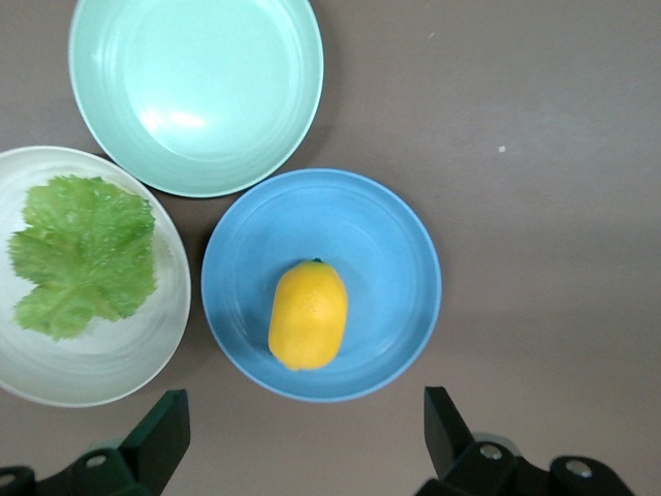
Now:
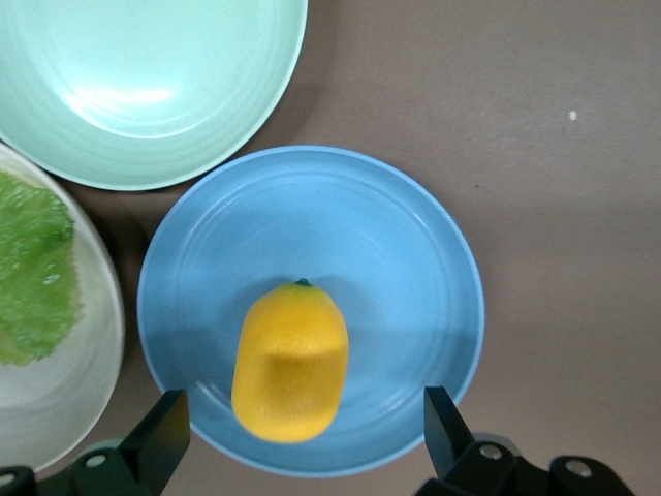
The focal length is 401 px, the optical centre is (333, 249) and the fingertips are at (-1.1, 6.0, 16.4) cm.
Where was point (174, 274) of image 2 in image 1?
[225, 255]
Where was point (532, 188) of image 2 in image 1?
[475, 198]
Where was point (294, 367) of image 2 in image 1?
[311, 314]
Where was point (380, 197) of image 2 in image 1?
[370, 204]
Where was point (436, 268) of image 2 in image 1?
[409, 253]
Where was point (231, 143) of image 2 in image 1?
[270, 166]
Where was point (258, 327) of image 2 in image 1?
[287, 287]
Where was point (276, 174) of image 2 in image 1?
[299, 187]
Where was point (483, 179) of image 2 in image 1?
[441, 191]
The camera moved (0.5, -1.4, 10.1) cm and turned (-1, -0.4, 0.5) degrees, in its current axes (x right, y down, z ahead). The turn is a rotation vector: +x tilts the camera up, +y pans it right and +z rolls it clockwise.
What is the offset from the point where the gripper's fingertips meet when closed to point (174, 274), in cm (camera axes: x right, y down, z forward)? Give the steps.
In image 1: (225, 255)
Lens distortion: small
Without the rotation = (225, 255) rotated by (1, 0.4, -0.5) degrees = (228, 249)
Parallax in x = 228 - 174 = 54 px
Pixels from centre = 228 - 333 = -105 px
Depth = (focal length · move right - pixels from centre · move ahead) / parallax = (401 · 0.5 - (-105) · 10.1) / 54 = (200.5 - (-1060.5)) / 54 = 1261 / 54 = 23.4 cm
Right of the camera = (x - centre x) · depth / focal length = (174 - 333) · 23.4 / 401 = -9.3 cm
Down from the camera = (y - centre y) · depth / focal length = (274 - 249) · 23.4 / 401 = 1.5 cm
Offset = (right, down, depth) - fingertips = (-9.3, 1.5, 23.4) - (-1.1, 6.0, 16.4) = (-8.2, -4.5, 7.0) cm
Between the fingers? no
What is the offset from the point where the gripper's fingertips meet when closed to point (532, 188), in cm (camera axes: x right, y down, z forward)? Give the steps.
In image 1: (475, 198)
Lens distortion: small
Without the rotation = (475, 198) rotated by (1, 0.4, -0.5) degrees = (478, 189)
Parallax in x = 478 - 532 = -54 px
Pixels from centre = 478 - 333 = 145 px
Depth = (focal length · move right - pixels from centre · move ahead) / parallax = (401 · 0.5 - 145 · 10.1) / (-54) = (200.5 - 1464.5) / (-54) = -1264 / (-54) = 23.4 cm
Right of the camera = (x - centre x) · depth / focal length = (532 - 333) · 23.4 / 401 = 11.6 cm
Down from the camera = (y - centre y) · depth / focal length = (188 - 249) · 23.4 / 401 = -3.6 cm
Offset = (right, down, depth) - fingertips = (11.6, -3.6, 23.4) - (-1.1, 6.0, 16.4) = (12.7, -9.6, 7.0) cm
Between the fingers? no
